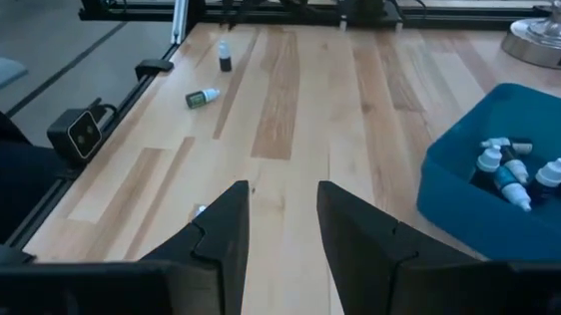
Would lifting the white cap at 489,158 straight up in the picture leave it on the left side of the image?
No
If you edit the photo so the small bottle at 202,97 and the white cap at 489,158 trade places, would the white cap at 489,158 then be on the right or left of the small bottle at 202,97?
Left
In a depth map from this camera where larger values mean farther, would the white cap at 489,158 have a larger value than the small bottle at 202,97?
No
